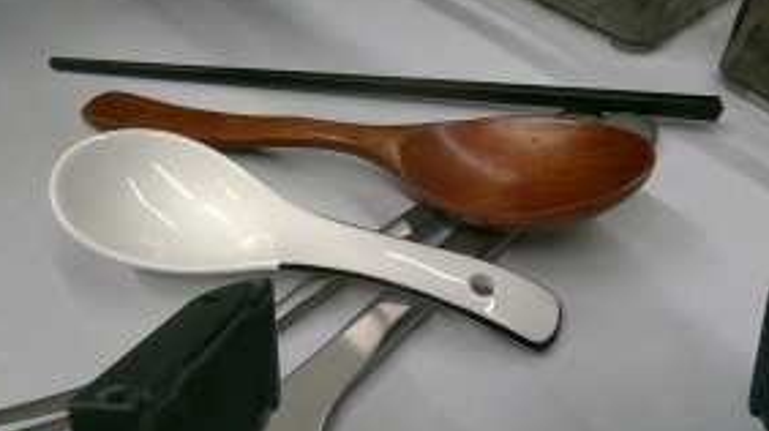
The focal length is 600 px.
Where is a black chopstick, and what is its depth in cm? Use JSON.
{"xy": [683, 107], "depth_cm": 18.3}
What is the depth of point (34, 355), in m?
0.15
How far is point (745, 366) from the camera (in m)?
0.14
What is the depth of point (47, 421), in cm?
12.2
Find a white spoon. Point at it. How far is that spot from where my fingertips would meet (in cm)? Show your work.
Where the fingertips would meet: pixel (501, 299), depth ≈ 11.2 cm
White spoon: pixel (159, 203), depth ≈ 15.8 cm
Ahead = object depth - fingertip depth = 15.8 - 11.2 = 4.6 cm
Right of the fingertips ≈ -8.8 cm
Down from the fingertips ≈ -2.3 cm
Total distance = √(ahead² + right² + down²) = √(4.6² + (-8.8)² + (-2.3)²) = 10.2 cm
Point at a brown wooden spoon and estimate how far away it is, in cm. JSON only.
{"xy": [516, 173], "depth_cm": 14.9}
